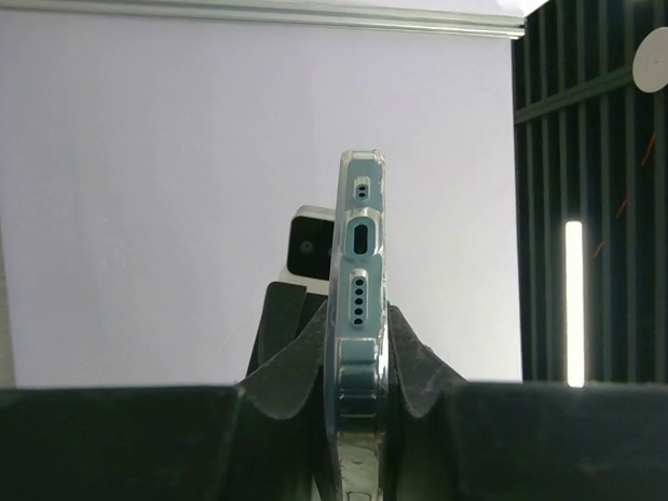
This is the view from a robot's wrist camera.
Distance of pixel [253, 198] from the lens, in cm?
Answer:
about 84.7 centimeters
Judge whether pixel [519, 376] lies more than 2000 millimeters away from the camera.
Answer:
no
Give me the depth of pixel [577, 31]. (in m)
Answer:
about 2.243 meters
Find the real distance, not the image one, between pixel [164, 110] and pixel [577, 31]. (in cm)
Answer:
about 225.5 centimeters
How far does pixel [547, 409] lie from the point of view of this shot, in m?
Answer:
about 0.032 meters
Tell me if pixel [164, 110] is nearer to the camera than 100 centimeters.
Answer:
yes
